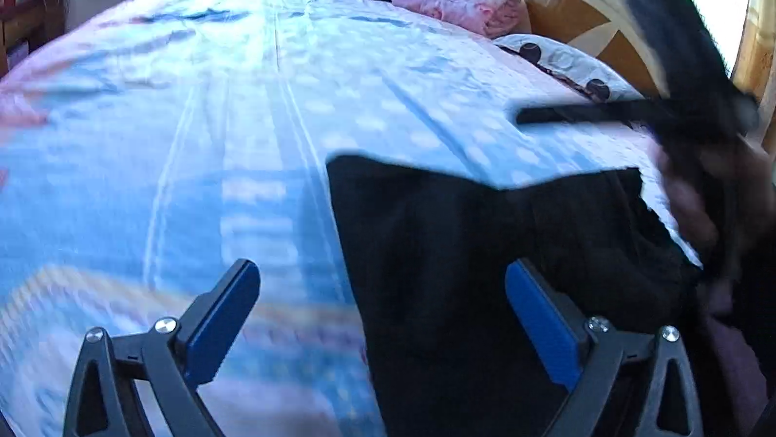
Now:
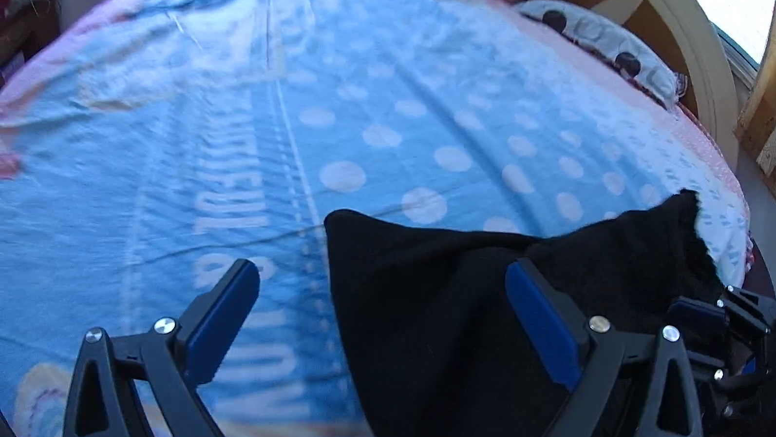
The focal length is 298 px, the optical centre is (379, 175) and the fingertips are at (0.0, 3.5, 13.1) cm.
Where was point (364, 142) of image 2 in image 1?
[357, 125]
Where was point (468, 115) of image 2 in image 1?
[440, 114]
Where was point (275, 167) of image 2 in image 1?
[289, 134]
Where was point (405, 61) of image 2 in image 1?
[391, 75]
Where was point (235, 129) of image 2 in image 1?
[254, 109]
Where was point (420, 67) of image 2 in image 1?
[403, 79]
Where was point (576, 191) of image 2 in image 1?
[529, 171]
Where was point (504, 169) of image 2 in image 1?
[467, 149]
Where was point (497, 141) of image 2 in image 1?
[463, 132]
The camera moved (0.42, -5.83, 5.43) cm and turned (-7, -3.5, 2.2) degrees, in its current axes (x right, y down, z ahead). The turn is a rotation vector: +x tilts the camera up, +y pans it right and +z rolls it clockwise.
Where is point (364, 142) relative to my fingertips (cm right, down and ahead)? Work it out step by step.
In image 1: (357, 125)
Lens distortion: small
With the camera's turn undone = (357, 125) rotated by (7, 3.5, -2.2) degrees = (372, 87)
Shift in y = 87 - 142 = -55 px
Pixels from centre = 87 - 175 = -88 px
Depth = (focal length · move down - pixels from centre · move ahead) / shift = (298 · (-5.83) - (-88) · 5.43) / (-55) = (-1737.34 - (-477.84)) / (-55) = -1259.5 / (-55) = 22.9 cm
Right of the camera = (x - centre x) · depth / focal length = (364 - 379) · 22.9 / 298 = -1.2 cm
Down from the camera = (y - centre y) · depth / focal length = (142 - 175) · 22.9 / 298 = -2.5 cm
From the fingertips = (right, down, depth) - fingertips = (-1.2, -2.5, 22.9) - (0.0, 3.5, 13.1) = (-1.2, -6.0, 9.8) cm
Between the fingers? no
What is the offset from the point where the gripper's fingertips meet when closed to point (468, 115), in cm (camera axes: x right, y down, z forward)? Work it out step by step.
In image 1: (440, 114)
Lens distortion: small
With the camera's turn undone = (440, 114) rotated by (7, 3.5, -2.2) degrees = (458, 71)
Shift in y = 71 - 115 = -44 px
Pixels from centre = 71 - 175 = -104 px
Depth = (focal length · move down - pixels from centre · move ahead) / shift = (298 · (-5.83) - (-104) · 5.43) / (-44) = (-1737.34 - (-564.72)) / (-44) = -1172.62 / (-44) = 26.7 cm
Right of the camera ≈ 8.5 cm
Down from the camera ≈ -5.7 cm
From the fingertips = (right, down, depth) - fingertips = (8.5, -5.7, 26.7) - (0.0, 3.5, 13.1) = (8.5, -9.2, 13.6) cm
Between the fingers? no
